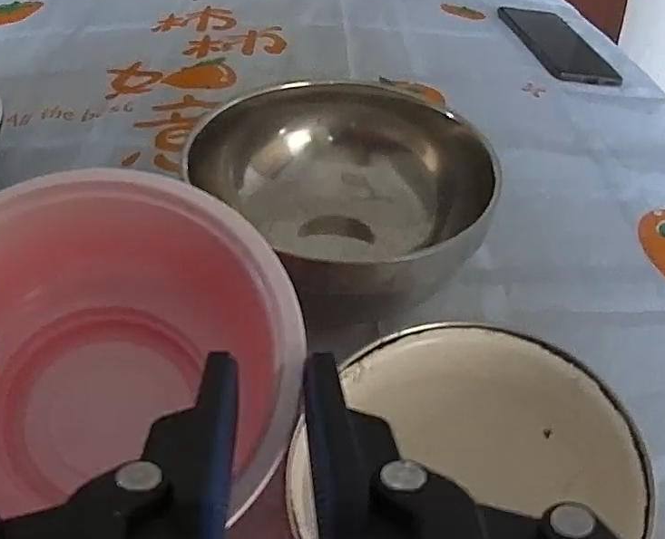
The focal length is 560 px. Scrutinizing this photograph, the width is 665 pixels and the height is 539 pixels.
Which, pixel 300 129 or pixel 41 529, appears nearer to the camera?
pixel 41 529

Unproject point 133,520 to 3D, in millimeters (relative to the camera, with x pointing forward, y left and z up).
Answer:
(70, 27, -37)

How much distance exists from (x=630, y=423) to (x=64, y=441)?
0.171 metres

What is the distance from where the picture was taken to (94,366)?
16.6 centimetres

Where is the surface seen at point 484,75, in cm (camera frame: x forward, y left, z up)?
(41.3, -12.4, 15.1)

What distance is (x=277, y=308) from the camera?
0.132 meters

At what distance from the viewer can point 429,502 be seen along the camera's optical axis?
3.01 inches

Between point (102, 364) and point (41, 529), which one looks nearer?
point (41, 529)

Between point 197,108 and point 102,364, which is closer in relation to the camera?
point 102,364

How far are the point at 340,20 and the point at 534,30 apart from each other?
19.7cm

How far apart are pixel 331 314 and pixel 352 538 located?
0.130 meters

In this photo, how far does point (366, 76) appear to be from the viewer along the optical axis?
0.398 meters

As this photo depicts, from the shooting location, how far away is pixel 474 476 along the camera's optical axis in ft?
0.598

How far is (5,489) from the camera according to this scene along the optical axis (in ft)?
0.423

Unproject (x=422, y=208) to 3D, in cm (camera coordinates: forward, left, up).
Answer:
(23.3, -3.8, 2.5)

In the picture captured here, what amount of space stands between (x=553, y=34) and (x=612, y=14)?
2.219 meters

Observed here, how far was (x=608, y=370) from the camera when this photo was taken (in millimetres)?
218

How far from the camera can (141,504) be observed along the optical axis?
0.072 m

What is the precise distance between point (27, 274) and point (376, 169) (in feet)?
0.517

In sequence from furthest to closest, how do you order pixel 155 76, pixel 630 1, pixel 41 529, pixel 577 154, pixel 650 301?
pixel 630 1 → pixel 155 76 → pixel 577 154 → pixel 650 301 → pixel 41 529

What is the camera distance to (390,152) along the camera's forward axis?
0.819ft

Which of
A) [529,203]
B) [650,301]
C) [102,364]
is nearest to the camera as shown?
[102,364]

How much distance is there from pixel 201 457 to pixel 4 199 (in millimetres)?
105
